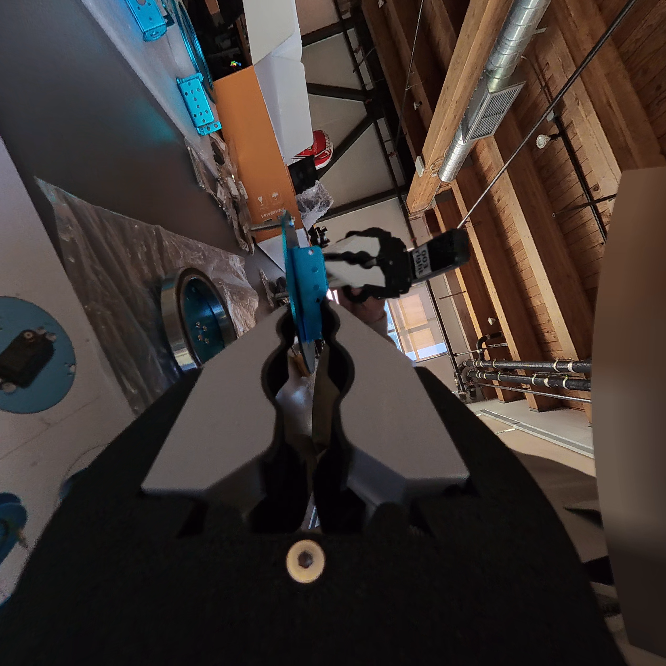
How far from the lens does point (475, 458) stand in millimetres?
72

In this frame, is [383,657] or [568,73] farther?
[568,73]

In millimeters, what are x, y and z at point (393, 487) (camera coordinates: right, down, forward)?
(12, 31, 66)

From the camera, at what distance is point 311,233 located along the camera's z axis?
316.8 centimetres

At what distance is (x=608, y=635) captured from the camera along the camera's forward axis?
4.9cm

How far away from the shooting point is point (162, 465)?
65 mm

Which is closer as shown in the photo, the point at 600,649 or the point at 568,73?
the point at 600,649

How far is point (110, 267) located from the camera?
0.16 m

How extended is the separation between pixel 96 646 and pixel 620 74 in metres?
3.90

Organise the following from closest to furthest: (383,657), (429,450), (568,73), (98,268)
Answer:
(383,657)
(429,450)
(98,268)
(568,73)

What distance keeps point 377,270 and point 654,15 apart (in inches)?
137.29

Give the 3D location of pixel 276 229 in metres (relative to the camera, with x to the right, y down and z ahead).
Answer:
(-0.100, -0.178, 0.546)

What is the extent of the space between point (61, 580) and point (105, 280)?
5.59 inches

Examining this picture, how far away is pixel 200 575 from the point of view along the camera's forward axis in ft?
0.15

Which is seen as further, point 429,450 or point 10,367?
point 10,367

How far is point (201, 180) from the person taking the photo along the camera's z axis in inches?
13.27

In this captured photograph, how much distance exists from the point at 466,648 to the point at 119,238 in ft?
0.70

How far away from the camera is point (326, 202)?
2.625ft

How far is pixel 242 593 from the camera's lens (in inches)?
1.79

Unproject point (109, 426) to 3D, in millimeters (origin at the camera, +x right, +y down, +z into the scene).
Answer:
(-94, 38, 130)

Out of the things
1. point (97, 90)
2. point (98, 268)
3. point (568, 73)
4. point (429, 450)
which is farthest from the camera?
point (568, 73)

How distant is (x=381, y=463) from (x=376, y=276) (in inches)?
13.93

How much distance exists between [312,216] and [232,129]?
0.898 ft
